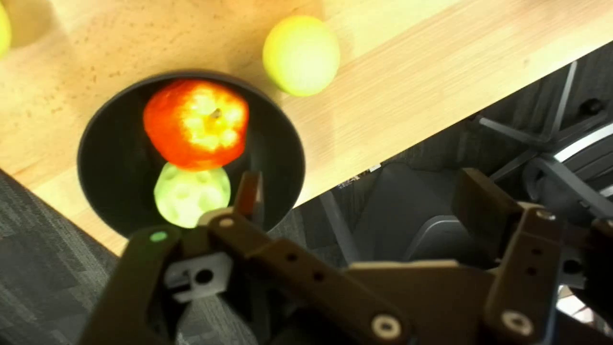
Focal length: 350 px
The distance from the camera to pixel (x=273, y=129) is 30.2 centimetres.
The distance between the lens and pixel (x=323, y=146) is 36.0 centimetres.
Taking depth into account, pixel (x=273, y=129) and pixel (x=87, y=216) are 21.2 centimetres apart.
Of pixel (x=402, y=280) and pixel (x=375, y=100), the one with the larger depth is pixel (x=375, y=100).
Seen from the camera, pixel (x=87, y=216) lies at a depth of 35.0 centimetres.
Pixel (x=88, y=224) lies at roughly 35.5 centimetres from the camera.
